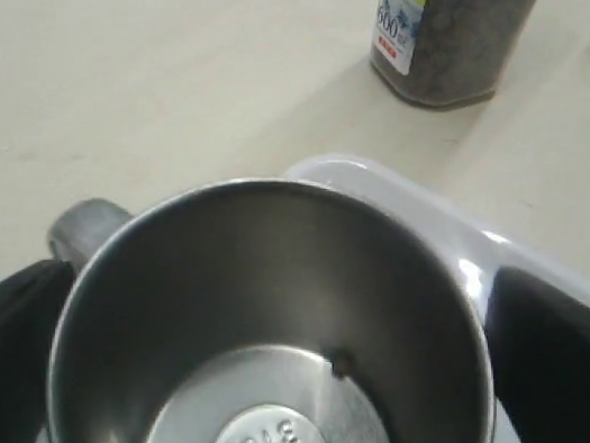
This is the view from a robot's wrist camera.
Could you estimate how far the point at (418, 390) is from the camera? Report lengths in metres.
~0.123 m
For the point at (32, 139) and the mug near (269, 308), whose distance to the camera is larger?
the point at (32, 139)
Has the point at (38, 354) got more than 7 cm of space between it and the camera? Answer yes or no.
yes
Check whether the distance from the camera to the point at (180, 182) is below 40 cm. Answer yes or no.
yes
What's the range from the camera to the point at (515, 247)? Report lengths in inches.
~8.9 in
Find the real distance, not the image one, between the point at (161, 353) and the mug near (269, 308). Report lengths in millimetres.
~28 mm
